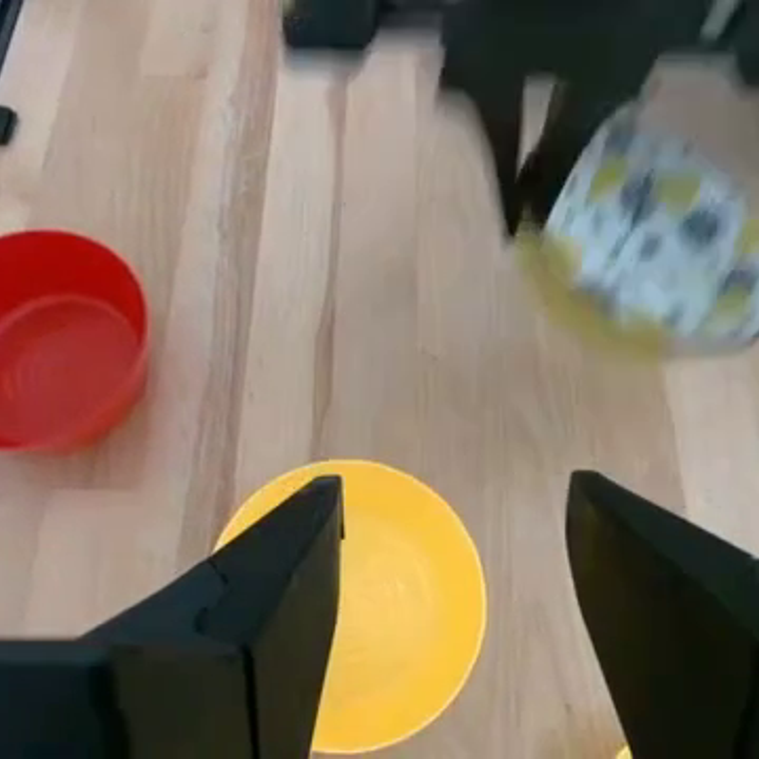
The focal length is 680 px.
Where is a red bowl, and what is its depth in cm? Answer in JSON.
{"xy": [22, 361], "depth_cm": 37.1}
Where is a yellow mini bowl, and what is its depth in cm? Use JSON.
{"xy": [414, 591], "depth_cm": 32.8}
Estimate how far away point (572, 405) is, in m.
0.375
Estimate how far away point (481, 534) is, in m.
0.346
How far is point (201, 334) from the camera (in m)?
0.383
